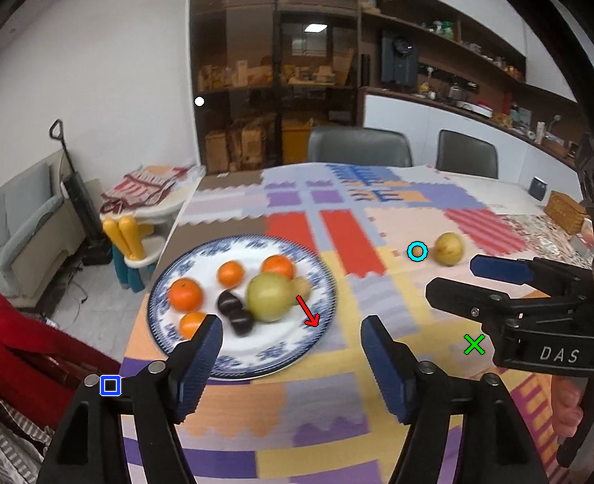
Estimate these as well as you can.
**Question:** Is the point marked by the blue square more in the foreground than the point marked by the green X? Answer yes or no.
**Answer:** yes

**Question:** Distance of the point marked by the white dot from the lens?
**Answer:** 101.8 cm

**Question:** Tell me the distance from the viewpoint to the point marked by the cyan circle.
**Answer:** 32.0 cm

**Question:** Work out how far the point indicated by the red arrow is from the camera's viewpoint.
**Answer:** 23.2 cm

